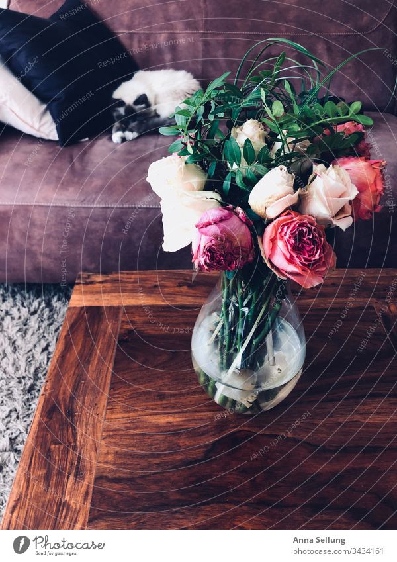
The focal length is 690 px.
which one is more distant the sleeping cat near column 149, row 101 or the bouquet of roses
the sleeping cat
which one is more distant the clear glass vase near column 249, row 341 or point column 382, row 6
point column 382, row 6
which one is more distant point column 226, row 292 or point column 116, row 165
point column 116, row 165
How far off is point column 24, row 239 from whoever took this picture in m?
1.71 metres
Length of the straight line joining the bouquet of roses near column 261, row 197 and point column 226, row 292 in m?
0.19 metres
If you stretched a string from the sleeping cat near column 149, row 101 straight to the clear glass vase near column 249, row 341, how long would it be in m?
1.02 metres
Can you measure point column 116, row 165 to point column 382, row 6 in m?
0.92 metres
